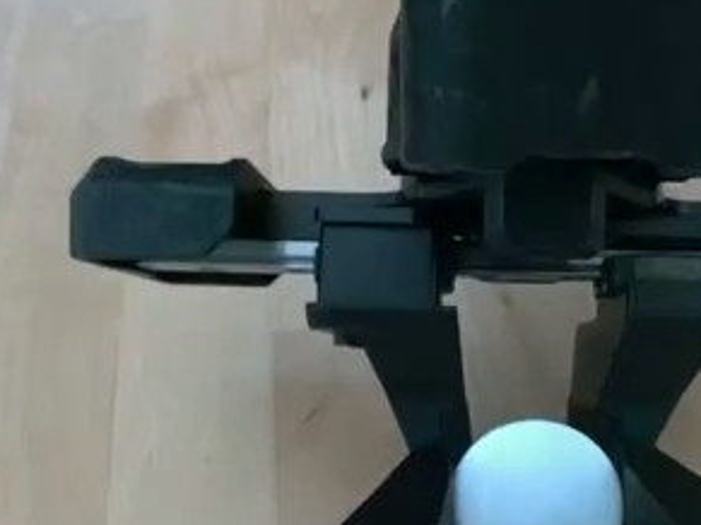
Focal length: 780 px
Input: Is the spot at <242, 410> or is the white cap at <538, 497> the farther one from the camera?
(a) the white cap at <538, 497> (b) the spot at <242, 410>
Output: (b) the spot at <242, 410>
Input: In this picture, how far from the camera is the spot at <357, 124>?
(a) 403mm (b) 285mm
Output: (b) 285mm
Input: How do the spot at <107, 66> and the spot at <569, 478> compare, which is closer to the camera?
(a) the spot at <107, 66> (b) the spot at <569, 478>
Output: (b) the spot at <569, 478>
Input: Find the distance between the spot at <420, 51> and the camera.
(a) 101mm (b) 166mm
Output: (a) 101mm
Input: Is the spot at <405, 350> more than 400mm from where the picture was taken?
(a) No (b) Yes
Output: (a) No
